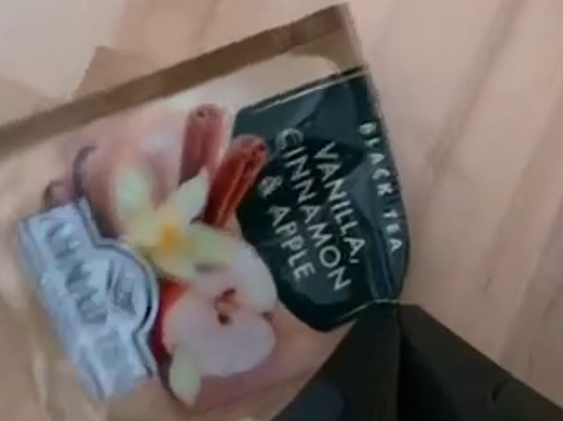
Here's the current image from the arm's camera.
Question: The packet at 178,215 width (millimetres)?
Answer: About 68 millimetres, judging by the image.

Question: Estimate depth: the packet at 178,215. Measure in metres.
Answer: It's 0.097 metres away.

